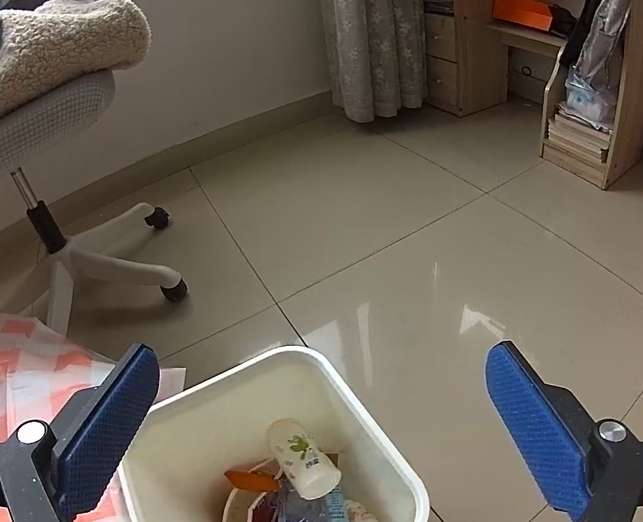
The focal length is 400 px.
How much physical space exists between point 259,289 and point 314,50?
96.4 centimetres

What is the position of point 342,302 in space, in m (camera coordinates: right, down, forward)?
(0.041, 0.082, 0.784)

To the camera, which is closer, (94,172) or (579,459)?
(579,459)

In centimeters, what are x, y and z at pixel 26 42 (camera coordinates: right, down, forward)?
(-42.3, -30.2, 39.6)

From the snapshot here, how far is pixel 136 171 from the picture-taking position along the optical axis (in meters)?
1.25

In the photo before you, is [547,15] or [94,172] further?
[94,172]

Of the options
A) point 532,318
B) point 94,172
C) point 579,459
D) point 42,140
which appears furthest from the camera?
point 94,172

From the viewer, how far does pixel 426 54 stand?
126.0 centimetres

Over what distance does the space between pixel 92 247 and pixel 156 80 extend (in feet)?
2.03

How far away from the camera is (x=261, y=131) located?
4.580 feet

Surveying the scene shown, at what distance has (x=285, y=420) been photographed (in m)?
0.43

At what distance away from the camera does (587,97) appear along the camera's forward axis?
0.84 m

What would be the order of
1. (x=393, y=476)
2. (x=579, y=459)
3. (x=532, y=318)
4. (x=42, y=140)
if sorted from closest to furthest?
(x=579, y=459)
(x=393, y=476)
(x=42, y=140)
(x=532, y=318)

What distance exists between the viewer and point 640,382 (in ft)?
1.69

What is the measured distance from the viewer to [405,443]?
557mm

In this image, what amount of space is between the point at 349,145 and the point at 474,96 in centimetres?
51.5

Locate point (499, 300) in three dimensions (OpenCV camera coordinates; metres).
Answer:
(0.342, 0.079, 0.722)

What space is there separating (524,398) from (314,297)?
0.72 m

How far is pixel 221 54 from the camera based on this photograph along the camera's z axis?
119.0 cm

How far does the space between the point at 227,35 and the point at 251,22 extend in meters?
0.09

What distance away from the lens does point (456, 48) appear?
1157 millimetres

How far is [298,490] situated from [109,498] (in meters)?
0.21

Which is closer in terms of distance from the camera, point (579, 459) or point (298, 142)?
point (579, 459)
